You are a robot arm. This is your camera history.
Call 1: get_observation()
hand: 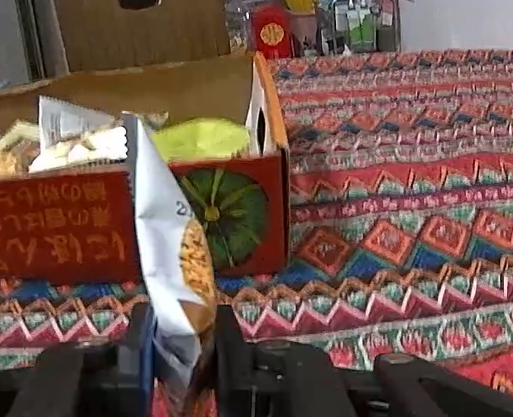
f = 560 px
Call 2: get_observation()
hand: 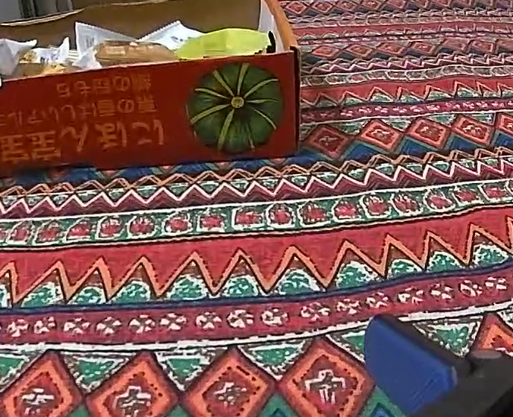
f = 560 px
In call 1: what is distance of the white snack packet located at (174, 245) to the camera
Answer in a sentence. The depth of the white snack packet located at (174, 245) is 0.117 metres.
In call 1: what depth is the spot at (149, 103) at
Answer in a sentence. The camera sees the spot at (149, 103) at a depth of 0.476 metres.
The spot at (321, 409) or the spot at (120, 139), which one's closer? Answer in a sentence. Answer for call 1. From the camera's viewpoint, the closer of the spot at (120, 139) and the spot at (321, 409) is the spot at (321, 409).
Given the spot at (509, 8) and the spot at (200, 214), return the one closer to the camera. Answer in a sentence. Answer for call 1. Of the spot at (509, 8) and the spot at (200, 214), nearest the camera position is the spot at (200, 214).
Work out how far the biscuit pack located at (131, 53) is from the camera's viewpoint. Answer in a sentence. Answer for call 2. The image puts the biscuit pack located at (131, 53) at a depth of 0.331 metres.
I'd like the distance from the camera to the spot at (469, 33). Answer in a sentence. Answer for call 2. The spot at (469, 33) sits 0.613 metres from the camera.
